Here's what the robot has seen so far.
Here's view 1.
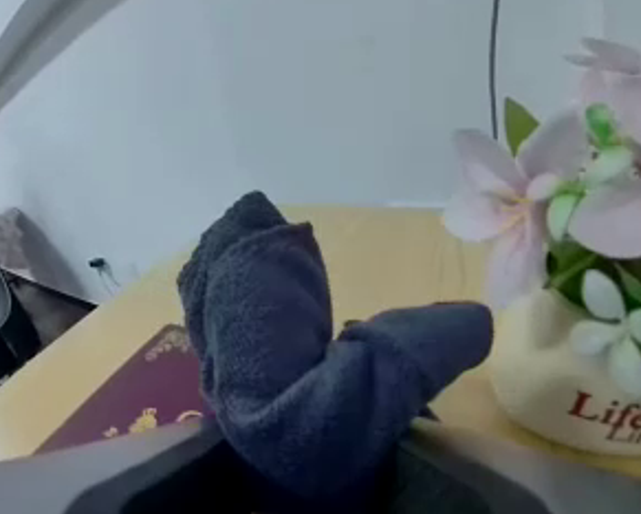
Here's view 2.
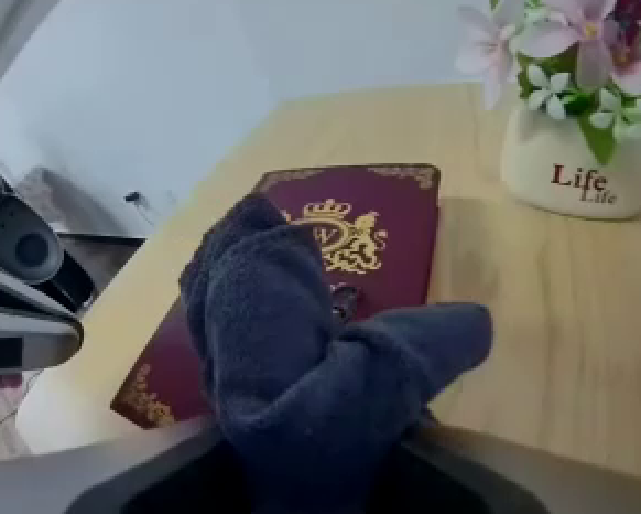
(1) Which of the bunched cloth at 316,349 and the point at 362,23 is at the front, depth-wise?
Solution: the bunched cloth at 316,349
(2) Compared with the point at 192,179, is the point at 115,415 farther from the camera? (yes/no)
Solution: no
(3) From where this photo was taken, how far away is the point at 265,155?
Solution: 42.7 centimeters
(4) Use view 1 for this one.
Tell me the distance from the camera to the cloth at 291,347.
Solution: 8.8 centimeters
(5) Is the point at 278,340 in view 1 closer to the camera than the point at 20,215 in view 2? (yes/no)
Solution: yes
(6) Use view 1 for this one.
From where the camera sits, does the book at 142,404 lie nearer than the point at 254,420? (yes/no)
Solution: no
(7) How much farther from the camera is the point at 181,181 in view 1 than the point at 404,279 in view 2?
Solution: 74.5 centimeters
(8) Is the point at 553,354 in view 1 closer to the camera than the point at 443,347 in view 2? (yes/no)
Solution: no
